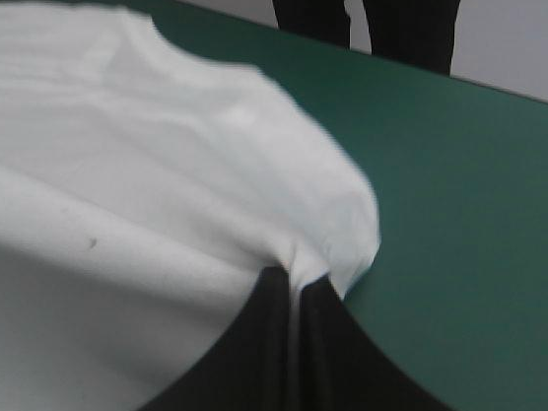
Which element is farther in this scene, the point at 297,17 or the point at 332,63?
the point at 297,17

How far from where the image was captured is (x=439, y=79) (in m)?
0.444

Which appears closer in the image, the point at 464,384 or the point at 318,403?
the point at 318,403

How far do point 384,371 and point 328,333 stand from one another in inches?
0.54

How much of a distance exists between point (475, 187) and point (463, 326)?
114 millimetres

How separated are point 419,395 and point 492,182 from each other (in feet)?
1.230

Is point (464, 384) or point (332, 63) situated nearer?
point (464, 384)

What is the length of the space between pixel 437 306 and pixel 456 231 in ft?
0.208

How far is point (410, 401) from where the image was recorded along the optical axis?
0.068m

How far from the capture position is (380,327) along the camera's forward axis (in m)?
0.373

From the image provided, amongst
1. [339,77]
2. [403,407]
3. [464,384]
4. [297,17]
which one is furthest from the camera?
[297,17]

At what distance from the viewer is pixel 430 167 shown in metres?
0.415

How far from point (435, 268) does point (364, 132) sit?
5.19 inches

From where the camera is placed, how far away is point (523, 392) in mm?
351

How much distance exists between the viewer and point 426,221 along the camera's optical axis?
1.308 ft

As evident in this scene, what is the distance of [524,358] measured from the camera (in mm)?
358

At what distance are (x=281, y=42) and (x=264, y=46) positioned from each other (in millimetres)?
17

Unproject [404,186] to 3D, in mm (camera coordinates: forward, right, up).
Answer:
(410, 111, 16)

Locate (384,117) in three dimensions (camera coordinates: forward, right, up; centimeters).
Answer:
(43.4, 10.0, 7.9)

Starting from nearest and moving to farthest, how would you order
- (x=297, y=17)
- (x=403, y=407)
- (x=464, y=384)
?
(x=403, y=407) < (x=464, y=384) < (x=297, y=17)

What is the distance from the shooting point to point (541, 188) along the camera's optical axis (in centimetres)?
40.0

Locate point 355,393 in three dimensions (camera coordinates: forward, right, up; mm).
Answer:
(70, 11, -26)

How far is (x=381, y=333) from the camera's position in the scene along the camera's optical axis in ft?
1.219
